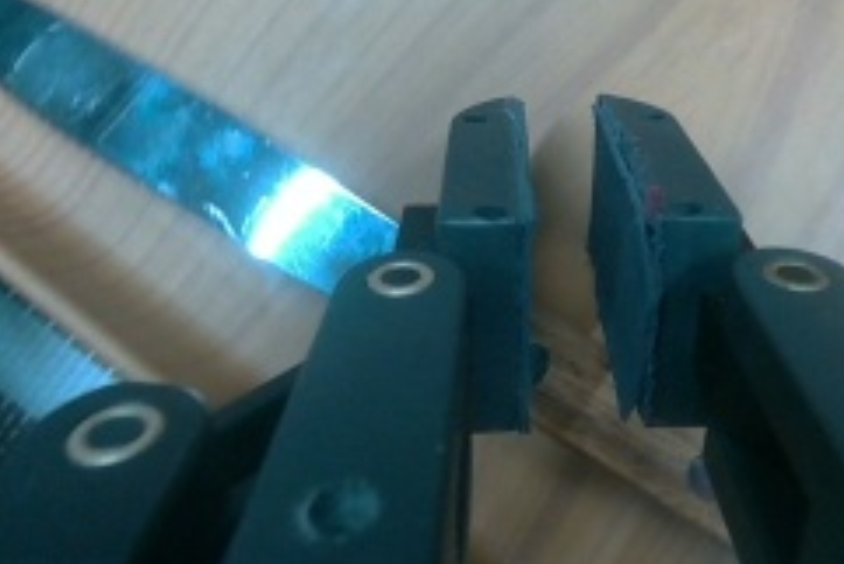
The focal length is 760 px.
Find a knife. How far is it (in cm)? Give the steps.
Position in the image: (148, 127)
Endpoints: (101, 157), (155, 71)
Size in the image = √((155 − 101)² + (157 − 71)²) = 102 px
Real size ≈ 1.8 cm
Distance = focal length × real size ÷ size in the image = 760 × 1.8 ÷ 102 = 13.4 cm
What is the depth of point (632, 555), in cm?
13.3
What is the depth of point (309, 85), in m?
0.14
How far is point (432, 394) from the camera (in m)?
0.06
